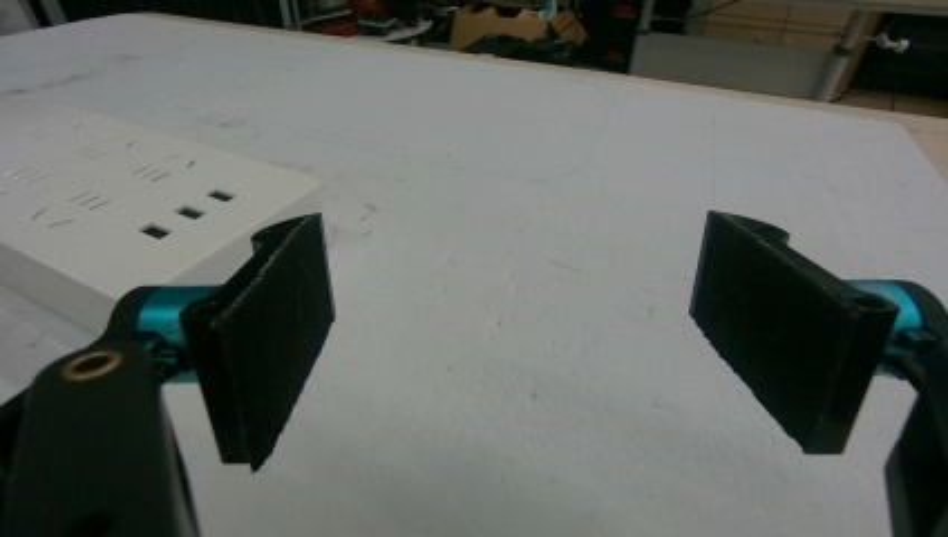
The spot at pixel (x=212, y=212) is 0.031 meters above the work surface.
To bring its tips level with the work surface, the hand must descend 0.052 meters.
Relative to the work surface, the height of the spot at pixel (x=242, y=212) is 0.031 meters.
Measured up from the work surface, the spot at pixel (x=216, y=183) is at 0.031 meters.
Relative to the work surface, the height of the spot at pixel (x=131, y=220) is 0.031 meters.
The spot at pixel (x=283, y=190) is 0.031 meters above the work surface.
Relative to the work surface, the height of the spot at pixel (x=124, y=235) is 0.031 meters.
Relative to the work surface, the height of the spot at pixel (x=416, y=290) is 0.000 meters.
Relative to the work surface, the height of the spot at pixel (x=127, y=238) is 0.031 meters.
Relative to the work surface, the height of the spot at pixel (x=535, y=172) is 0.000 meters.
